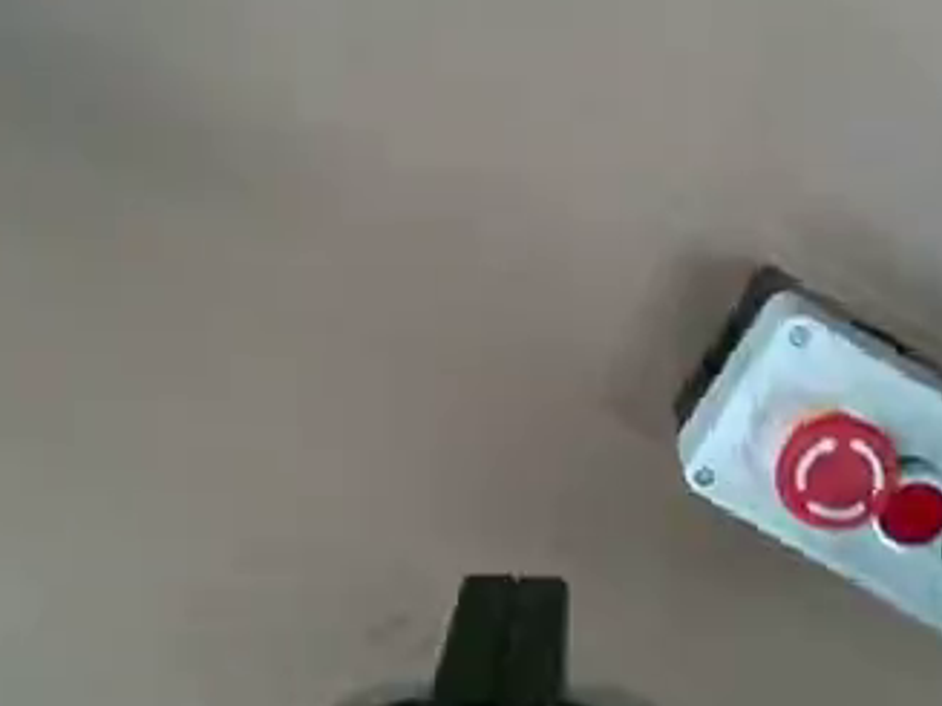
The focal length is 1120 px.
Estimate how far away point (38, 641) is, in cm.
46.8
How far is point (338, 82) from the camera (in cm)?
40.7
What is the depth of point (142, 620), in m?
0.465
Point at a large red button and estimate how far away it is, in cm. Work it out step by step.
Position in the image: (839, 462)
Edges: (796, 517), (870, 425)
Span in the image = √((870 - 796)² + (517 - 425)²) = 118 px
Actual span ≈ 3.7 cm
Distance from the camera = focal length · actual span / span in the image = 1120 · 3.7 / 118 = 35.1 cm
